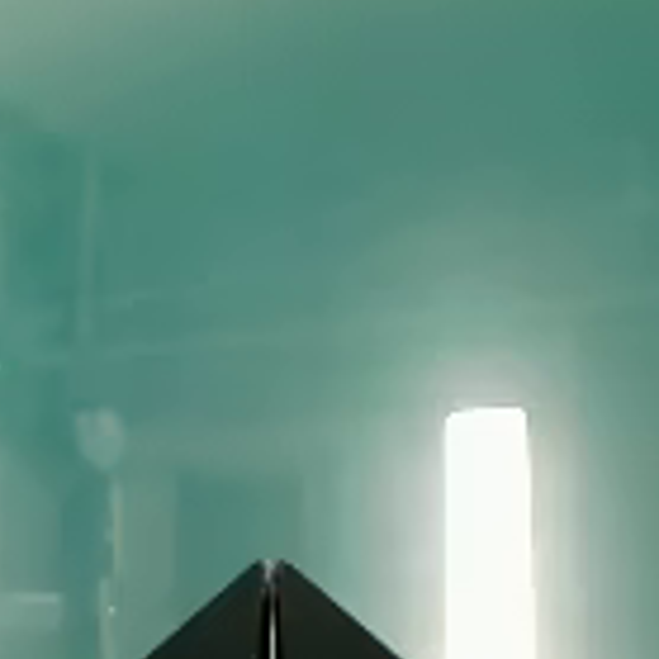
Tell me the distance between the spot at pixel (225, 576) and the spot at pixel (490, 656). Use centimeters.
9.4cm

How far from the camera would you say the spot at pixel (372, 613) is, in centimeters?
33.5cm

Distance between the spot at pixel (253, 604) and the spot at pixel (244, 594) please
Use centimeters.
0.4cm

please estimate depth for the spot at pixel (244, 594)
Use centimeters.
14.8cm

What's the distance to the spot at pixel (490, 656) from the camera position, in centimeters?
31.7cm

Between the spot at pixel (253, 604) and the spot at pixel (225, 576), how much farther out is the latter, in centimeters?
21.7cm

